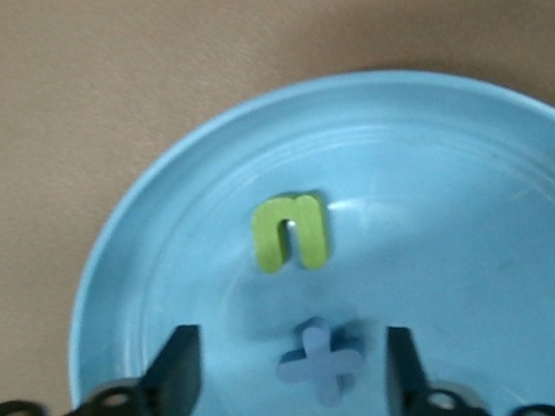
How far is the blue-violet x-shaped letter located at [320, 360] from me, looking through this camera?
Roughly 17.7 cm.

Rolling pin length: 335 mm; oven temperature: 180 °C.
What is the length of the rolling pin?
335 mm

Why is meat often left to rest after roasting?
Resting helps the meat hold on to its juices when it is cut.

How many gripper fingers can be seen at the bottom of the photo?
Two

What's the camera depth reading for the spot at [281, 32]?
It's 16.3 cm away.

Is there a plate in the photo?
Yes, there is.

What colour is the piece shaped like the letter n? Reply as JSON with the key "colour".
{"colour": "green"}

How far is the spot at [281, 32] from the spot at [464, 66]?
That's roughly 5.9 cm.

